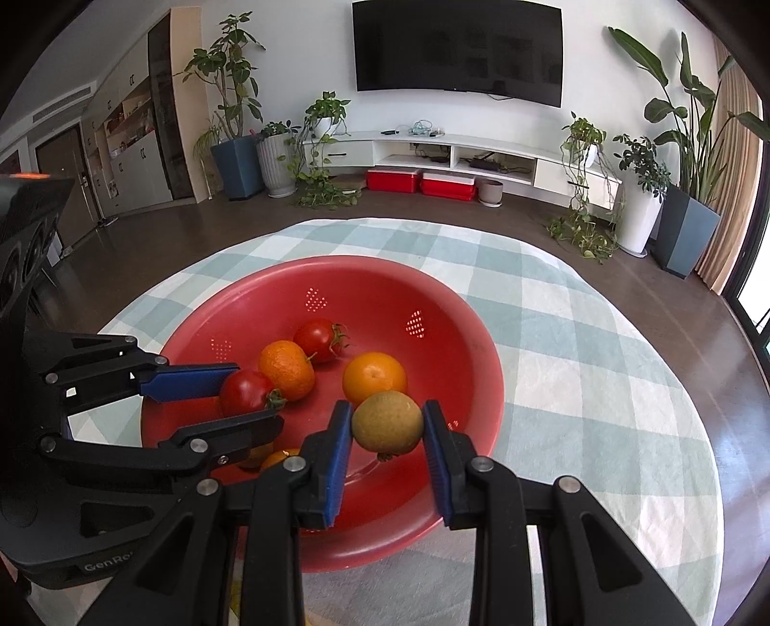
A robot reported the large orange at [373, 372] as the more distant object compared with the kiwi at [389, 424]. Was that report accurate?
(A) no
(B) yes
(B)
Considering only the tomato at [319, 337] and the kiwi, is the tomato at [319, 337] in the foreground or the background?
(A) the background
(B) the foreground
(A)
